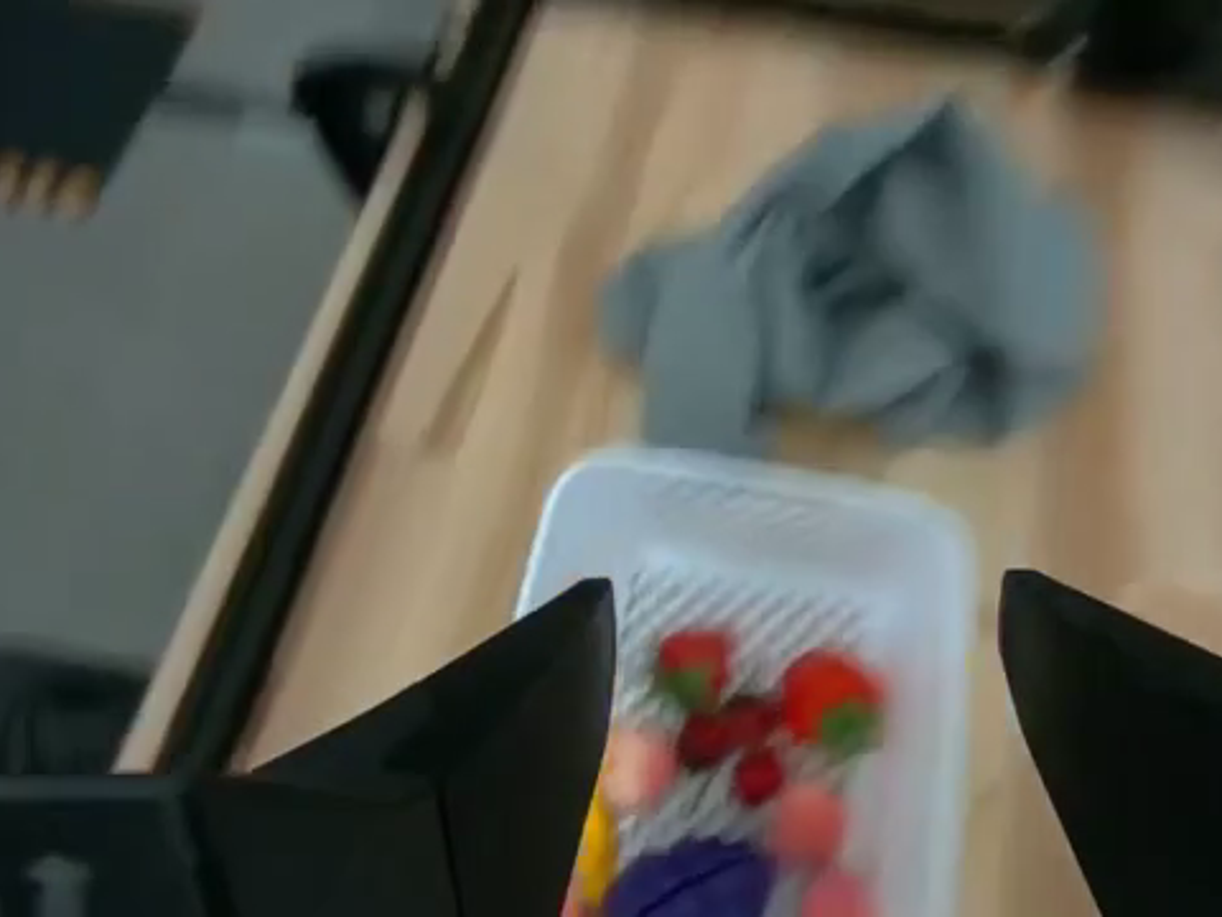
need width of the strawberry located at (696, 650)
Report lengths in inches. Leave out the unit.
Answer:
1.2
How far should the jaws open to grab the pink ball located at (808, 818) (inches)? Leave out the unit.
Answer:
1.0
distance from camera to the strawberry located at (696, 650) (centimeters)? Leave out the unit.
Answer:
33.4
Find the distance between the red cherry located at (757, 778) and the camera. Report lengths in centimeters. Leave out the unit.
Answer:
32.1
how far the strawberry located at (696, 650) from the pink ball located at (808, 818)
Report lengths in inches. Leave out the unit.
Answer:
3.0
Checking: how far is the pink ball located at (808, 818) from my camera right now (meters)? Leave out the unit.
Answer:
0.309
